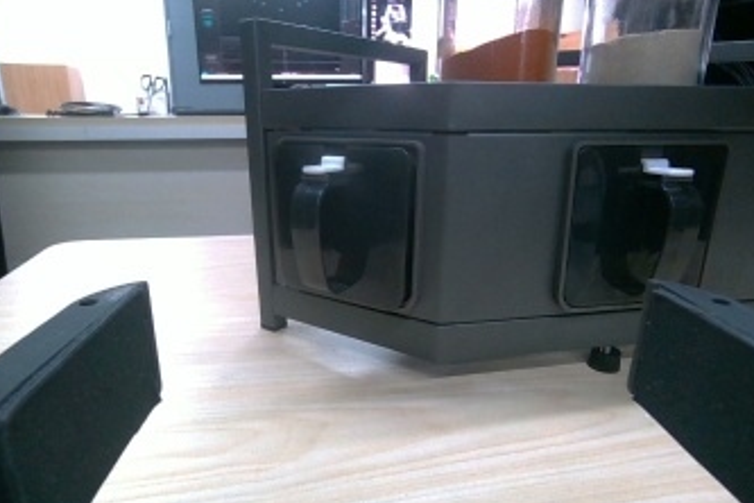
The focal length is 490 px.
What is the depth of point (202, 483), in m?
0.187
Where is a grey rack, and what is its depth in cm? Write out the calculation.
Position in the image: (497, 220)
Edges: (504, 358), (534, 85)
Apparent span = √((534 − 504)² + (358 − 85)²) = 275 px
True span ≈ 13.9 cm
Distance = focal length × true span / apparent span = 490 × 13.9 / 275 = 24.8 cm
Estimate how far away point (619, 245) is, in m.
0.253
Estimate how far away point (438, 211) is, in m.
0.239
